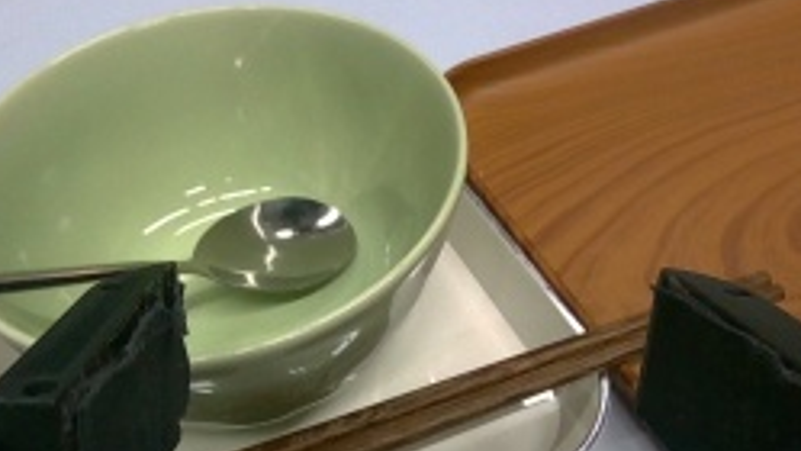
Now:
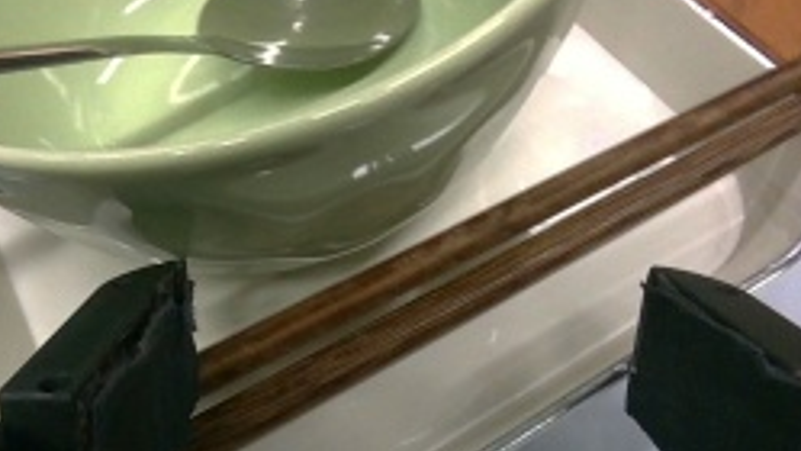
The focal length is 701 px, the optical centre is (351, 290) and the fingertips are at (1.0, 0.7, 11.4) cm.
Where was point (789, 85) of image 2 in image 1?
[579, 349]
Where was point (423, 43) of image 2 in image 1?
[354, 276]
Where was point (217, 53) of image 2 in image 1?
[205, 275]
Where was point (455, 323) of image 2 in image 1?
out of view
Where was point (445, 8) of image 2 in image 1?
[370, 255]
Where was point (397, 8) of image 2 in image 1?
[340, 250]
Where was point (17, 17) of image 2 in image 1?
[74, 241]
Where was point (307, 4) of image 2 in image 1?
[277, 243]
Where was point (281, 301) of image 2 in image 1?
out of view
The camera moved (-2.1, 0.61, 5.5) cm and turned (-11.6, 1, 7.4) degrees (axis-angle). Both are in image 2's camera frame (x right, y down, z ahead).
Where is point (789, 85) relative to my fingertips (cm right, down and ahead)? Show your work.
In image 1: (579, 349)
Lens distortion: small
With the camera's turn undone = (579, 349) rotated by (11.6, -1, -7.4) degrees = (564, 178)
Shift in x = 564 − 789 = -225 px
Pixels from centre = 564 − 351 = 213 px
Depth = (focal length × move right − pixels from centre × move ahead) / shift = (701 × (-2.1) − 213 × 5.5) / (-225) = (-1472.1 − 1171.5) / (-225) = -2643.6 / (-225) = 11.7 cm
Right of the camera = (x − centre x) × depth / focal length = (789 − 351) × 11.7 / 701 = 7.3 cm
Down from the camera = (y − centre y) × depth / focal length = (85 − 290) × 11.7 / 701 = -3.4 cm
From the fingertips = (right, down, depth) − fingertips = (7.3, -3.4, 11.7) − (1.0, 0.7, 11.4) = (6.3, -4.1, 0.3) cm
Between the fingers? no
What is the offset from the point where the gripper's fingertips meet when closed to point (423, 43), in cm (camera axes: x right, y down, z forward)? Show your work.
In image 1: (354, 276)
Lens distortion: small
With the camera's turn undone = (354, 276) rotated by (11.6, -1, -7.4) degrees = (330, 132)
Shift in x = 330 − 423 = -93 px
Pixels from centre = 330 − 351 = -21 px
Depth = (focal length × move right − pixels from centre × move ahead) / shift = (701 × (-2.1) − (-21) × 5.5) / (-93) = (-1472.1 − (-115.5)) / (-93) = -1356.6 / (-93) = 14.6 cm
Right of the camera = (x − centre x) × depth / focal length = (423 − 351) × 14.6 / 701 = 1.5 cm
Down from the camera = (y − centre y) × depth / focal length = (43 − 290) × 14.6 / 701 = -5.1 cm
From the fingertips = (right, down, depth) − fingertips = (1.5, -5.1, 14.6) − (1.0, 0.7, 11.4) = (0.5, -5.8, 3.2) cm
Between the fingers? no
